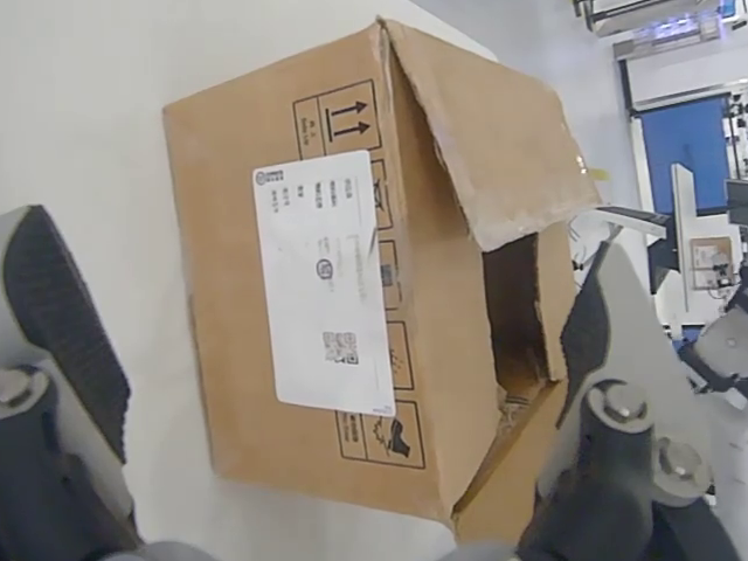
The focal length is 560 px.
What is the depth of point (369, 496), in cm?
28.1
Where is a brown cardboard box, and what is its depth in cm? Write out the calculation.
Pixel: (464, 149)
Edges: (323, 495), (403, 26)
Size in the image = sqrt((403 - 323)^2 + (495 - 26)^2) = 476 px
Physical size ≈ 24.6 cm
Depth = focal length * physical size / size in the image = 560 * 24.6 / 476 = 28.9 cm
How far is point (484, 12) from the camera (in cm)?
269.7
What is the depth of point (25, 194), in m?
0.278
